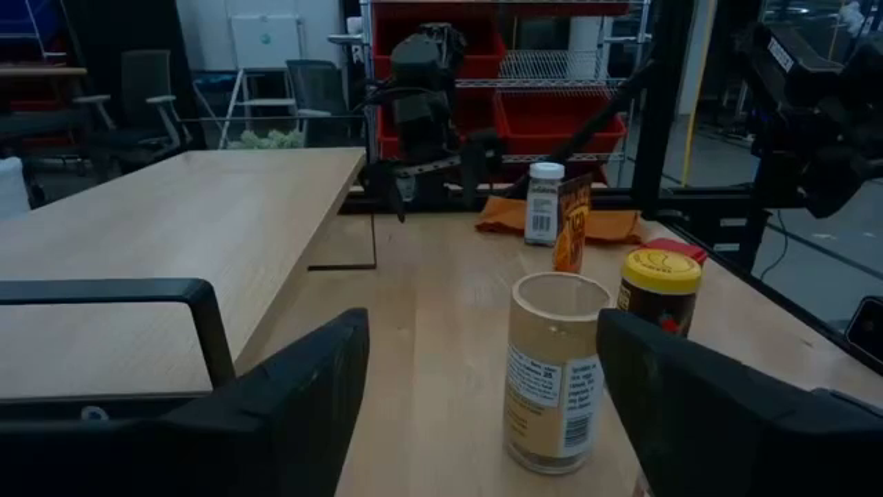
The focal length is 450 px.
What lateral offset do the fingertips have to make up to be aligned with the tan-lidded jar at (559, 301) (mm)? Should be 60 millimetres right.
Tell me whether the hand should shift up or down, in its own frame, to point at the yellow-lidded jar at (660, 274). Move the gripper down.
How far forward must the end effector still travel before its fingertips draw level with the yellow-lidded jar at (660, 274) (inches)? Roughly 6.8 inches ahead of the tips.
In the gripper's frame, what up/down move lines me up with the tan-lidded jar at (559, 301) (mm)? It's 67 millimetres down.
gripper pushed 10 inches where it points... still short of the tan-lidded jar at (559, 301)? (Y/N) N
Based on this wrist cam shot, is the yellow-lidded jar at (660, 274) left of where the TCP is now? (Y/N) N
